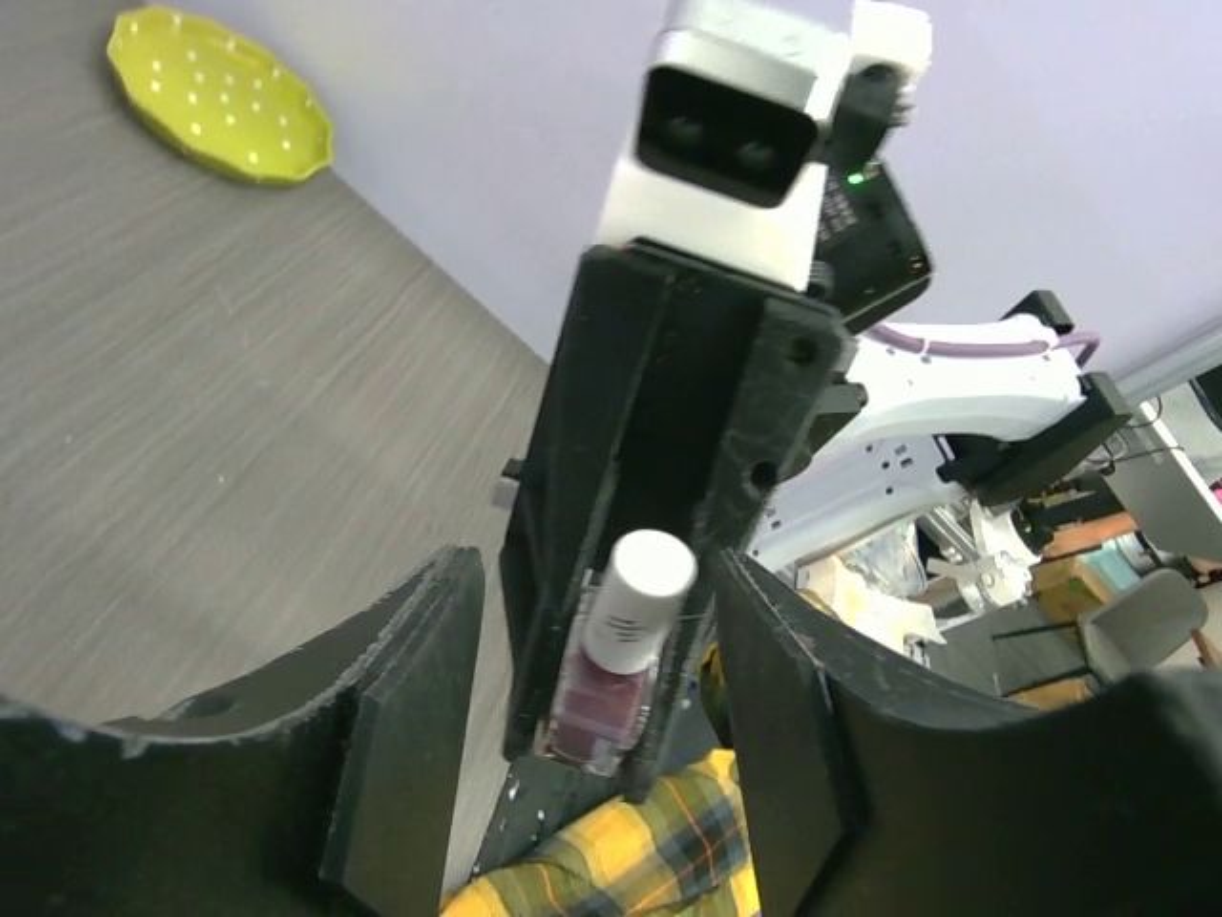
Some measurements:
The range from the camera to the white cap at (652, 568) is 6 inches.
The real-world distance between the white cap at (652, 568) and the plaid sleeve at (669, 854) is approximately 19 inches.
